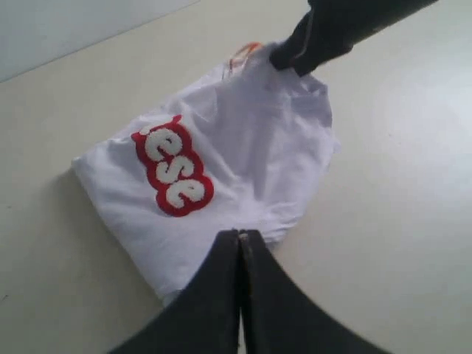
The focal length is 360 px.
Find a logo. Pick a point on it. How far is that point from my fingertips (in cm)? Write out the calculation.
Where the fingertips would meet: pixel (239, 257), depth ≈ 12.0 cm
Logo: pixel (174, 166), depth ≈ 42.8 cm
Forward = object depth − fingertip depth = 42.8 − 12.0 = 30.8 cm
Right of the fingertips ≈ -7.3 cm
Down from the fingertips ≈ -2.5 cm
Total distance = √(forward² + right² + down²) = √(30.8² + (-7.3)² + (-2.5)²) = 31.8 cm
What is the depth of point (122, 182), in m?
0.418
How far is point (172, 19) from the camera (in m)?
0.684
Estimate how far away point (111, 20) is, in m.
0.621
